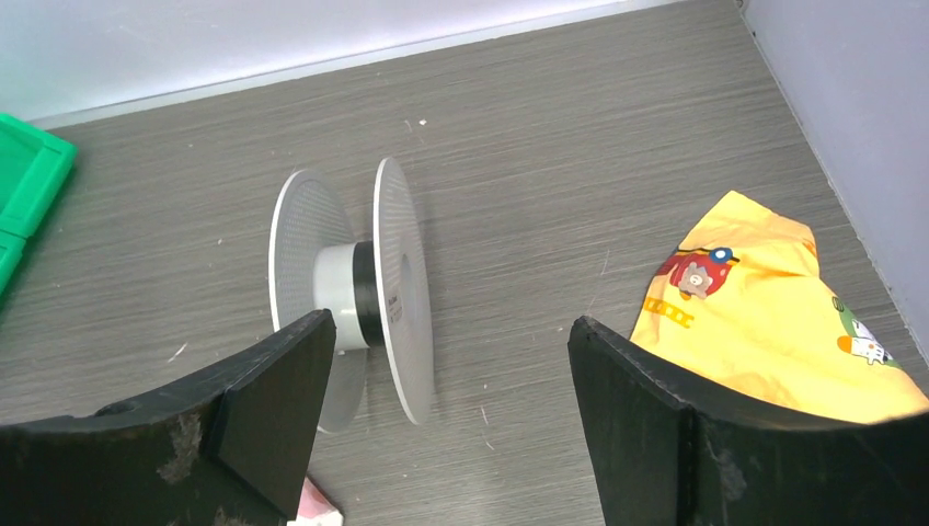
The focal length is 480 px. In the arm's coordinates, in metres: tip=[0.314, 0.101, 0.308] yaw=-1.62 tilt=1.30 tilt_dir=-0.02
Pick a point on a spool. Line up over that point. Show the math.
Spool: at (353, 278)
Where the gripper would land: (496, 425)
Error right in the image ≈ -0.086 m
Error up in the image ≈ 0.081 m
Image right, in the arm's axes = (cos(yaw), sin(yaw)) = (cos(-1.62), sin(-1.62)) = (-0.049, -0.999)
Image up, in the arm's axes = (-sin(yaw), cos(yaw)) = (0.999, -0.049)
Move = error right × image right + error up × image up = -0.086 × (-0.049, -0.999) + 0.081 × (0.999, -0.049) = (0.085, 0.082) m
New position = tip + move = (0.314, 0.101) + (0.085, 0.082) = (0.399, 0.183) m
Distance to move = √(0.085² + 0.082²) = 0.118 m
Lined up already (within 0.02 m)? 0.118 ≥ 0.02, so no
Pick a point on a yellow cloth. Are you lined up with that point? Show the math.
Yellow cloth: at (743, 318)
Where the gripper would land: (496, 425)
Error right in the image ≈ 0.215 m
Error up in the image ≈ 0.081 m
Image right, in the arm's axes = (cos(yaw), sin(yaw)) = (cos(-1.62), sin(-1.62)) = (-0.049, -0.999)
Image up, in the arm's axes = (-sin(yaw), cos(yaw)) = (0.999, -0.049)
Move = error right × image right + error up × image up = 0.215 × (-0.049, -0.999) + 0.081 × (0.999, -0.049) = (0.070, -0.219) m
New position = tip + move = (0.314, 0.101) + (0.070, -0.219) = (0.384, -0.118) m
Distance to move = √(0.070² + (-0.219)²) = 0.230 m
Lined up (within 0.02 m)? 0.230 ≥ 0.02, so no
